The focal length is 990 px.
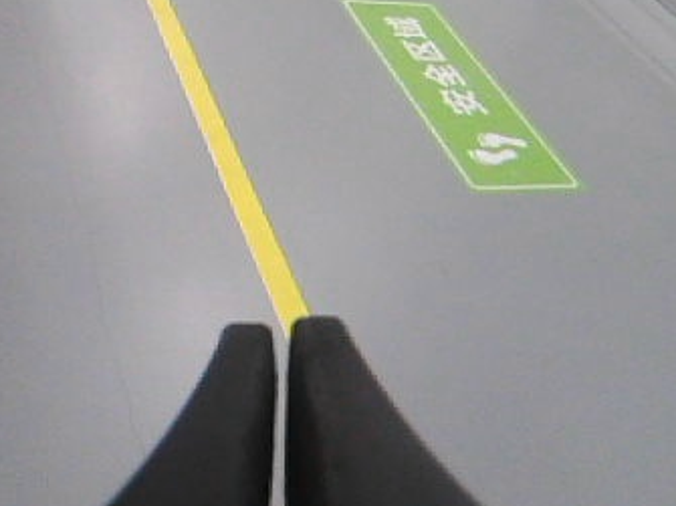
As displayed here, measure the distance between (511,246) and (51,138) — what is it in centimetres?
85.4

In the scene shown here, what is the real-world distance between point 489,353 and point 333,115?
2.131 ft

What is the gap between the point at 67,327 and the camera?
1420 millimetres

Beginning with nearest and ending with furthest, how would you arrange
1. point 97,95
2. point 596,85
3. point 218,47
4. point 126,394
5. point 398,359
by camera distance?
point 126,394 < point 398,359 < point 97,95 < point 218,47 < point 596,85

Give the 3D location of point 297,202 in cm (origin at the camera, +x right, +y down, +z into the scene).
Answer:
(-7.2, -9.0, 178.2)

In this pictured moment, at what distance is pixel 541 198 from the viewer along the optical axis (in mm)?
2014

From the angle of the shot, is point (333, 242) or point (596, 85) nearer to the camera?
point (333, 242)

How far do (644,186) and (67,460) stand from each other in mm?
1391

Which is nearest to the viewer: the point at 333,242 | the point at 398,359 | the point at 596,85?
the point at 398,359

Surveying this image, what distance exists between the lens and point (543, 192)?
203.0 centimetres

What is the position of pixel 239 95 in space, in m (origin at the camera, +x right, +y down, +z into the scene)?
(-0.200, -0.318, 1.990)

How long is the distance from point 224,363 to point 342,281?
5.107 feet

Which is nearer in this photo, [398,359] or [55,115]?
[398,359]

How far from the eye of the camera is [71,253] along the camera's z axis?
5.032 ft

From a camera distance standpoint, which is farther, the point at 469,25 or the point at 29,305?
the point at 469,25

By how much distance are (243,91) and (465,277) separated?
1.999 feet

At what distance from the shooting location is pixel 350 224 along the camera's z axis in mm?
1773

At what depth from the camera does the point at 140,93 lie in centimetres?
190.3

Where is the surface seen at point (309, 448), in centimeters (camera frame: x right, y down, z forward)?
(-0.3, 1.8, 9.6)

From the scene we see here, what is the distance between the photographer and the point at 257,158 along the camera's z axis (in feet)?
6.072

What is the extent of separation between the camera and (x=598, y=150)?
2.222 m

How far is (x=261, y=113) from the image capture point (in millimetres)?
1962

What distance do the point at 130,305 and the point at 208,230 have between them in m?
0.229
